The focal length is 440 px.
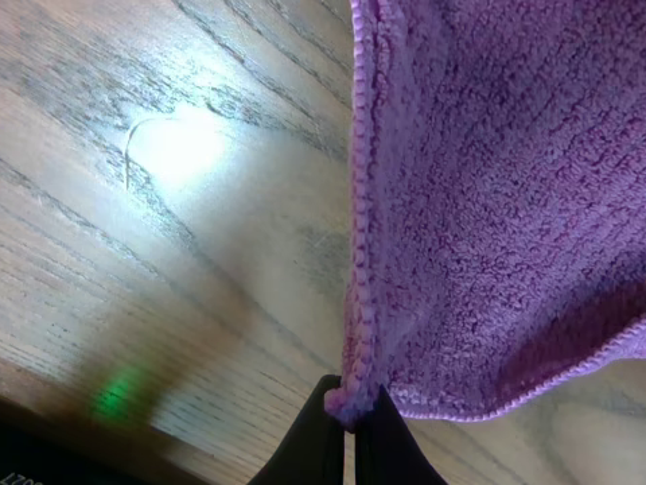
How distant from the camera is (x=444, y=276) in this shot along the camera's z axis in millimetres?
146

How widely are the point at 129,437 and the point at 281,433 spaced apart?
0.075 metres

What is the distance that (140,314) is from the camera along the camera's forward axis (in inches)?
6.85

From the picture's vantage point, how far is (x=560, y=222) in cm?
13.3

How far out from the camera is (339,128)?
13.1 cm

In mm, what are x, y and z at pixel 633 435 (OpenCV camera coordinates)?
(137, 86, 184)

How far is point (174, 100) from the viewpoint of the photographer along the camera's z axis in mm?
131

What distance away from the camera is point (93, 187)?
0.148m

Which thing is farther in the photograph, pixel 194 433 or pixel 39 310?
pixel 194 433

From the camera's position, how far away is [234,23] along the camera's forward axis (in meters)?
0.119

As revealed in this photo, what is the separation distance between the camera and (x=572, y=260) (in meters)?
0.139

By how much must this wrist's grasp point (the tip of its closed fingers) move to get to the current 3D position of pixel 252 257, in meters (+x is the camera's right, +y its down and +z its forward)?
(-0.029, -0.028, 0.061)

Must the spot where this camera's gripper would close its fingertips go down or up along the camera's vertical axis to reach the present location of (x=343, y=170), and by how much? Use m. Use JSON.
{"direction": "up", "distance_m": 0.057}

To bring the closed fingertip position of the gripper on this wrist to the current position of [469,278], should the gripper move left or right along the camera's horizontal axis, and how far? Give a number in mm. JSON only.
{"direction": "right", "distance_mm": 45}

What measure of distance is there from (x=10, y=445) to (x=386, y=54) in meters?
0.236

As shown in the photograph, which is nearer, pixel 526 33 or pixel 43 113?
pixel 526 33

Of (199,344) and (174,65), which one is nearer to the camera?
(174,65)

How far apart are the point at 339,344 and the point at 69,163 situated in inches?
4.47

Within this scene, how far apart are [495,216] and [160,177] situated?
0.108 meters

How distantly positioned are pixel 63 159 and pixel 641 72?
0.567 ft

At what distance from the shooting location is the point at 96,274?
166 mm

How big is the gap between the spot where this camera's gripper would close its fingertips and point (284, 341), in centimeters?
8.2

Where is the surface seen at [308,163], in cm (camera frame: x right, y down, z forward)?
(-0.4, -2.5, 13.7)

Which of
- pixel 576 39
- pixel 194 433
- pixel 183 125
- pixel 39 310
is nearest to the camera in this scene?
pixel 576 39

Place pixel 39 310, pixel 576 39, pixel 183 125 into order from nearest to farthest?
pixel 576 39 < pixel 183 125 < pixel 39 310

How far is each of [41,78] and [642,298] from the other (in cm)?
20.4

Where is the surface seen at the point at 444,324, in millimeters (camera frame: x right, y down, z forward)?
(44, 29, 156)
